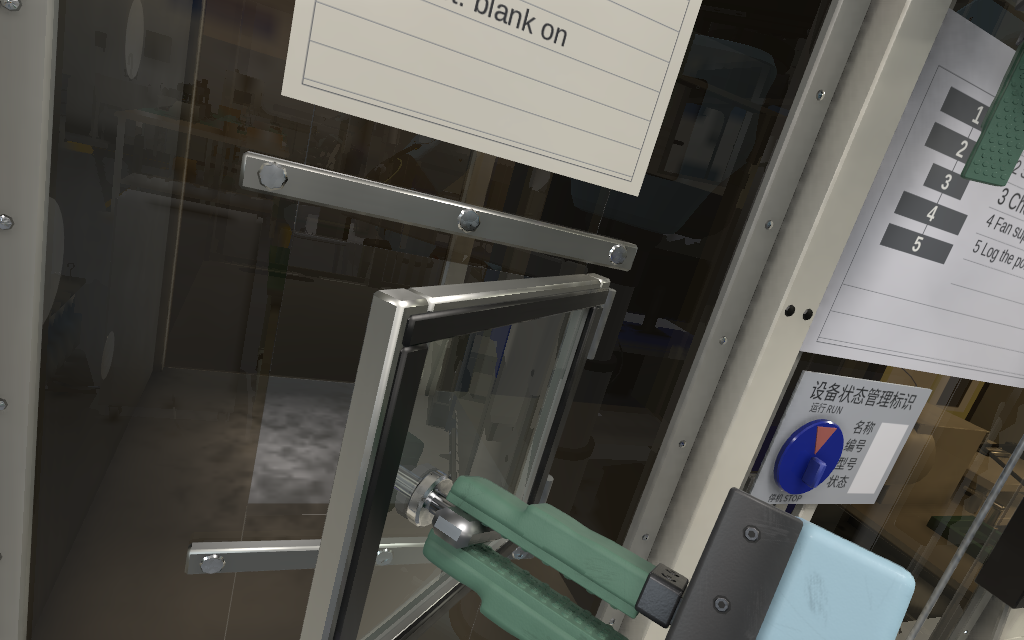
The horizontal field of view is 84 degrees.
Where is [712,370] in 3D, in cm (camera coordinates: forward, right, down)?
(36.3, 12.9, 3.2)

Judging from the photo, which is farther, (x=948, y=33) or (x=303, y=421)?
(x=303, y=421)

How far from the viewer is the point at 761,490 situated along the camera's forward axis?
0.418m

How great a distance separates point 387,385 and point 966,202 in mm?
425

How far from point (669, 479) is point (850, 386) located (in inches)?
6.07

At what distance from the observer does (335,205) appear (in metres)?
0.246

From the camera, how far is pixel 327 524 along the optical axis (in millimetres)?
183

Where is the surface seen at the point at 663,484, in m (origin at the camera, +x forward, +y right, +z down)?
(0.384, 0.103, 0.112)

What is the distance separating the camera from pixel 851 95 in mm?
318

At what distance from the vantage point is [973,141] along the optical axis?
0.370 metres

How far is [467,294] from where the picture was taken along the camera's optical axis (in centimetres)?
18.9

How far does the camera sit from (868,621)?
142 mm

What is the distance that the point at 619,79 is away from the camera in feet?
0.898

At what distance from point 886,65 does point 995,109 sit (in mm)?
66

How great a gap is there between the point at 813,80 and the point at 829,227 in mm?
83

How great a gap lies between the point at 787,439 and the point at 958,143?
0.731 feet

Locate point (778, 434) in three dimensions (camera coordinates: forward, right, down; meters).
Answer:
(0.402, 0.189, 0.081)

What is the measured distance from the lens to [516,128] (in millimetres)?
264

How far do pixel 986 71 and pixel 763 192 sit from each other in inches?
6.69

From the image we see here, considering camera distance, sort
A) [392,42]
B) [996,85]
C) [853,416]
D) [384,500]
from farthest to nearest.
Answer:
[853,416], [996,85], [392,42], [384,500]

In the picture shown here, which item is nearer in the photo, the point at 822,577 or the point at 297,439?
the point at 822,577

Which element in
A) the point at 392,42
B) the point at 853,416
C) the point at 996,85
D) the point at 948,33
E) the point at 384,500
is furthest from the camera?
the point at 853,416

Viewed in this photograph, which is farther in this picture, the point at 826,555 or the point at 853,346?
the point at 853,346
